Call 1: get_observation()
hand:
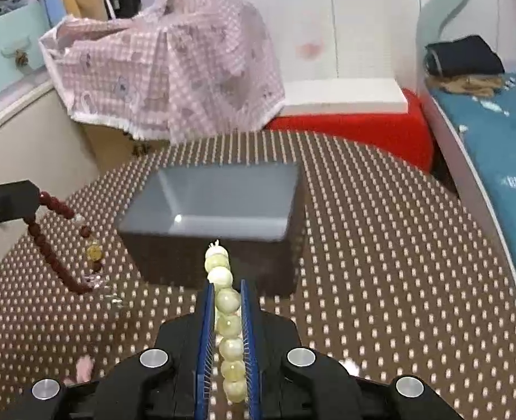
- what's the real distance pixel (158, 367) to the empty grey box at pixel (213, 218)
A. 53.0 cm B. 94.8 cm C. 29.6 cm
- C. 29.6 cm
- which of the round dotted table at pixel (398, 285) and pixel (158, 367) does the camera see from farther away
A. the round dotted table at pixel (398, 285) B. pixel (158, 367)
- A. the round dotted table at pixel (398, 285)
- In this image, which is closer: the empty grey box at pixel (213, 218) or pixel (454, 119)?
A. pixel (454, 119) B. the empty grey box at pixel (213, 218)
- B. the empty grey box at pixel (213, 218)
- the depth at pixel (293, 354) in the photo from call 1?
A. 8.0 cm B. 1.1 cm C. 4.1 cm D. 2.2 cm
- A. 8.0 cm
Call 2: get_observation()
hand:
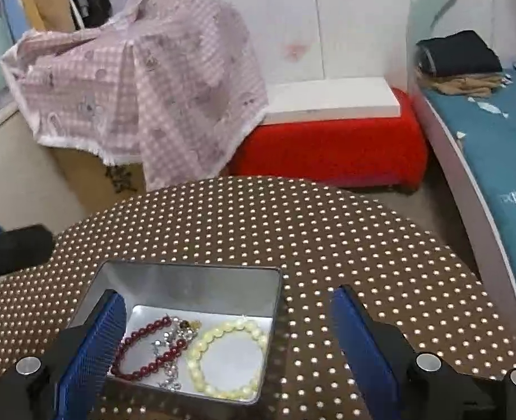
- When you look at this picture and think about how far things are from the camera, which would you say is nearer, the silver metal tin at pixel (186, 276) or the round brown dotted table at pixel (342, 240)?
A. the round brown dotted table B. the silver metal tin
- B. the silver metal tin
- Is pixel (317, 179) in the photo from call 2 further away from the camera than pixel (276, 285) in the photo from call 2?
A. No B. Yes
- B. Yes
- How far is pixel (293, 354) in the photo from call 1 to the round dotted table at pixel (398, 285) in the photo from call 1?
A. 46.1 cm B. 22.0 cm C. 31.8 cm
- B. 22.0 cm
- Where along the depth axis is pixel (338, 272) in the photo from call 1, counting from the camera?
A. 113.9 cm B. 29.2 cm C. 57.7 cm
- B. 29.2 cm
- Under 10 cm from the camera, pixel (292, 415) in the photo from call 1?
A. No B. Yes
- B. Yes
